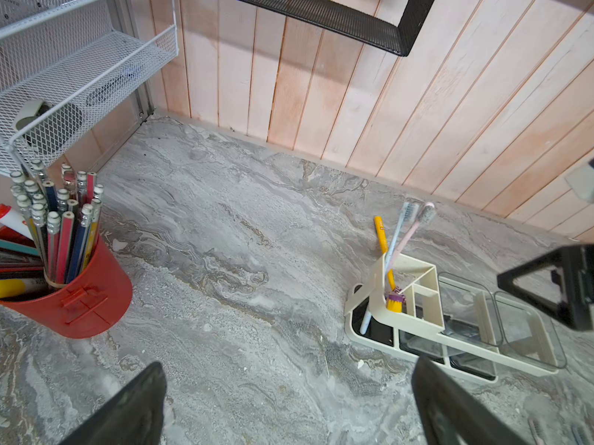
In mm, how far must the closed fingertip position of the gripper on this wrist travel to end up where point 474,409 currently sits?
58

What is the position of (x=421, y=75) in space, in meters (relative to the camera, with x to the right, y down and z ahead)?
(0.218, -0.244, 0.454)

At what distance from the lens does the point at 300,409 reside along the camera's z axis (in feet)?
0.975

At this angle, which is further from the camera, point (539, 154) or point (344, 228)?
point (539, 154)

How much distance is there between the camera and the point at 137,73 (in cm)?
36.7

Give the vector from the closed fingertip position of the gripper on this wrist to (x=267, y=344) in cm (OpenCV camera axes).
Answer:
(-3.8, 10.1, 23.6)

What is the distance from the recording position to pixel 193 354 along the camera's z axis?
0.996 feet

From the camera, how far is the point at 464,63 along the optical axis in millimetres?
434

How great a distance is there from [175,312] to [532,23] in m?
0.644

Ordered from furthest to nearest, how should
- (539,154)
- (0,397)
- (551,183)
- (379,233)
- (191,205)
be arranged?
(551,183) > (539,154) > (379,233) > (191,205) > (0,397)

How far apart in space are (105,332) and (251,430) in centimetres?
20.7

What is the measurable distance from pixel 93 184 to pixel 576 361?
72.4cm

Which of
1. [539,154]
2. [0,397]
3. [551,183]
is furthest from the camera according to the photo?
[551,183]

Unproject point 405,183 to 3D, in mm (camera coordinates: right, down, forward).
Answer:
(259, -88, 611)

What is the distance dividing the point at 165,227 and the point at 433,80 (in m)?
0.519

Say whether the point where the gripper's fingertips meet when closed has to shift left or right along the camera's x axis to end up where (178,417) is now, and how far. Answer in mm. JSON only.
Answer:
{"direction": "left", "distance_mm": 128}

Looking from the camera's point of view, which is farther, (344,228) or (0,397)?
(344,228)

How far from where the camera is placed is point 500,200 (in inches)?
23.66

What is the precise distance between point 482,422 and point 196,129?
23.22 inches

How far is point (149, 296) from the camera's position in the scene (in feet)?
1.081

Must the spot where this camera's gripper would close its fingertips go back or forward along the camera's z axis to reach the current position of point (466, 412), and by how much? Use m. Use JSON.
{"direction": "back", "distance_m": 0.027}

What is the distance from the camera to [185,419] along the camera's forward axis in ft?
0.876

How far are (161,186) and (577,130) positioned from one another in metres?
0.757

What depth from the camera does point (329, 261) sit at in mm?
425

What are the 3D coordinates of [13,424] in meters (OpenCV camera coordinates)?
(-0.284, 0.189, 0.234)

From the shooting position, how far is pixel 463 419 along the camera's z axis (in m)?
0.068
